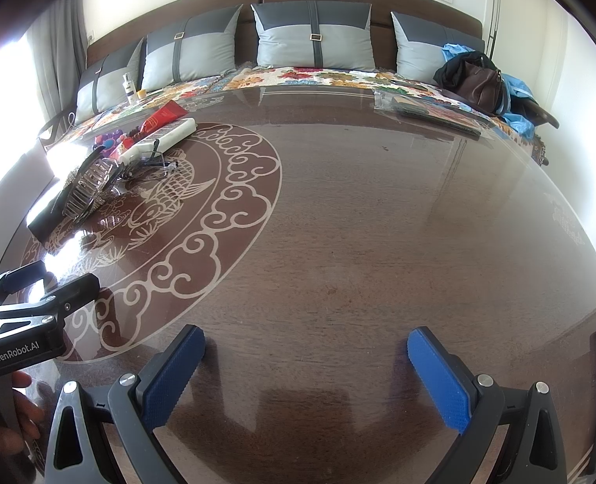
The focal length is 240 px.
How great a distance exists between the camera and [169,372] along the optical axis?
0.233 feet

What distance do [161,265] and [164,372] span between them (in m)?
0.091

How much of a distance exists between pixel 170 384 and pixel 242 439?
0.044m

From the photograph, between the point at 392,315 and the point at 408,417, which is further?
the point at 392,315

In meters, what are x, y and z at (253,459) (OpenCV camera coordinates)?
(-0.021, 0.096, 0.073)

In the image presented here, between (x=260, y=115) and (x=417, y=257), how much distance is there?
271 millimetres

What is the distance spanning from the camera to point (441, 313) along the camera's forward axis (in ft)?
0.381

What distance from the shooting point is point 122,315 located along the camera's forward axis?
0.117 m

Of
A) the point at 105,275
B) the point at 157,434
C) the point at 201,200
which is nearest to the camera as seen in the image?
the point at 157,434

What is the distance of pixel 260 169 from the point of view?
20.5 cm

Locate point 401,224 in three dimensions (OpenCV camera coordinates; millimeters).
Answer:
(73, -13, 160)

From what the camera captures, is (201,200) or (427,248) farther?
(201,200)

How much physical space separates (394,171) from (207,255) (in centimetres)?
17.3

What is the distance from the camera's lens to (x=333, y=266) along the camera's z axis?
0.139 m

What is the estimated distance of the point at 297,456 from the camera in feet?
0.244

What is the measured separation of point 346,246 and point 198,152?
192mm

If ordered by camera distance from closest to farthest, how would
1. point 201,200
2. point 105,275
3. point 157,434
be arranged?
point 157,434 → point 105,275 → point 201,200

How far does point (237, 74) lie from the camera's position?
83.4cm

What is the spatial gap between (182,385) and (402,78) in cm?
127.5

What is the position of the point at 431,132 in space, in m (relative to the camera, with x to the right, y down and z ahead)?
(0.186, -0.158, 0.276)

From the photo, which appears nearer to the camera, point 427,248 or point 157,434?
point 157,434

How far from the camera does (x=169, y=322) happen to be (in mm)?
117

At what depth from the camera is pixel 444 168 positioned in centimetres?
21.3
